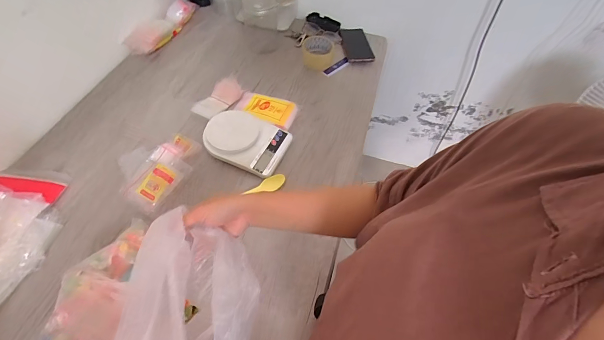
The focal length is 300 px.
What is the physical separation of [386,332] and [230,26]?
0.975 m

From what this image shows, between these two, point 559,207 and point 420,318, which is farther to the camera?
point 420,318

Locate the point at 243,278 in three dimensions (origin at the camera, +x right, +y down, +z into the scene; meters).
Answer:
(-0.068, 0.125, 0.345)

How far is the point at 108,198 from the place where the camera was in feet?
2.053

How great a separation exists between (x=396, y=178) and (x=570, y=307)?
0.230m

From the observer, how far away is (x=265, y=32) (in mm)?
966

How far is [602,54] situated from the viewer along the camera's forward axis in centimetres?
87.6

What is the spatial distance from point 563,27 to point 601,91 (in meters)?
0.242

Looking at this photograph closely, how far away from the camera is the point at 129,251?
47.4 centimetres

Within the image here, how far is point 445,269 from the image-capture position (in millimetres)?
209

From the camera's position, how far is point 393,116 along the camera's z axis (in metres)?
1.266

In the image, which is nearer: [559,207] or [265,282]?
[559,207]

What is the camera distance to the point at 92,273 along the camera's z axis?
42.7 cm

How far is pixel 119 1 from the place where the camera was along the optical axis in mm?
946

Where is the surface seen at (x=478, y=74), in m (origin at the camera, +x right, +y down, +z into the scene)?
(0.591, -0.320, 1.003)

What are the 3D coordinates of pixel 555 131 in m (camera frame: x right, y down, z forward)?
(0.174, -0.026, 0.205)

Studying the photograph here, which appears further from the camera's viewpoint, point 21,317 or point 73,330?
point 21,317

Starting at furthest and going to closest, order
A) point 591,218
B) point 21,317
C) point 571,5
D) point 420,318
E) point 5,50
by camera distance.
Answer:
point 5,50 → point 571,5 → point 21,317 → point 420,318 → point 591,218

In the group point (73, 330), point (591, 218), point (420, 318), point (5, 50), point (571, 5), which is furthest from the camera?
point (5, 50)

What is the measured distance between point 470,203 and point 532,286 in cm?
7.4

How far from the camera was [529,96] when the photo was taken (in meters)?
1.038

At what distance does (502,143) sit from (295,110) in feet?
1.732

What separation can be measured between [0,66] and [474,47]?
1437 mm
